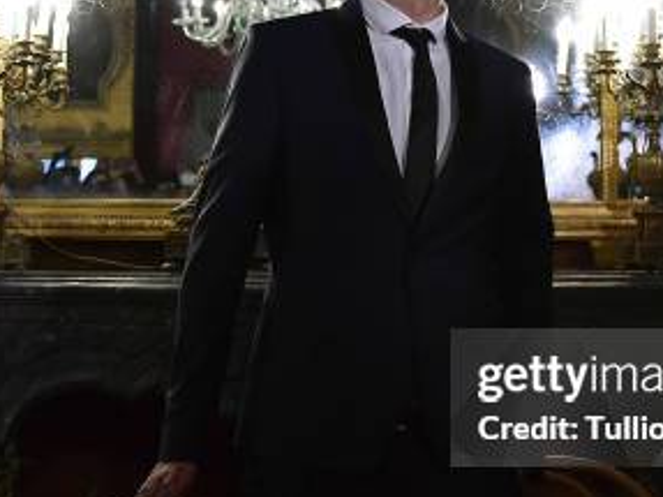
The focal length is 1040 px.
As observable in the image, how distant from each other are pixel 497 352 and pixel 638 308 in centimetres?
101

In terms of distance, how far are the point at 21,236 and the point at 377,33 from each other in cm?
138

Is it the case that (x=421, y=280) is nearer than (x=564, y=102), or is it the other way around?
(x=421, y=280)

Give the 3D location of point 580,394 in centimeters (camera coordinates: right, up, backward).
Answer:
(56, -33, -235)

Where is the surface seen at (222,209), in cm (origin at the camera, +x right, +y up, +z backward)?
(-14, 5, -136)

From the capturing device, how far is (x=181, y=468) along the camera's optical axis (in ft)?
4.28

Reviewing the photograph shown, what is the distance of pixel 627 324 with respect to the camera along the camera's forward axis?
7.69 ft

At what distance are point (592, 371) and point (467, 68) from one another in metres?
1.12

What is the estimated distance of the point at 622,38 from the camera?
2.74 m

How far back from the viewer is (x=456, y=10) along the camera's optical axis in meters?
2.72

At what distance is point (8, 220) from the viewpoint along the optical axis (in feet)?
8.51

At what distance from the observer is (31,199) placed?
104 inches

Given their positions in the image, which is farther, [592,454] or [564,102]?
[564,102]

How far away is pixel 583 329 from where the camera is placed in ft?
7.66

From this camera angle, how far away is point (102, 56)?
2703 mm

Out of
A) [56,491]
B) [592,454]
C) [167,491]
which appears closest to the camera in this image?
[167,491]

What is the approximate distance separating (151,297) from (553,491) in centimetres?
131

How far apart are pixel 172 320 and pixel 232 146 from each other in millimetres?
986

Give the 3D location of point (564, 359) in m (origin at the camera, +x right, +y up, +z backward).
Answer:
(0.52, -0.25, -2.32)

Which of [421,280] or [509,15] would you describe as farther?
[509,15]

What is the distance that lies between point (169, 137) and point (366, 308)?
1.49m

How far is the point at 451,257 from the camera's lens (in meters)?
1.34

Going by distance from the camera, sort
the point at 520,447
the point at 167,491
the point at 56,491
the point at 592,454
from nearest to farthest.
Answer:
1. the point at 167,491
2. the point at 520,447
3. the point at 592,454
4. the point at 56,491
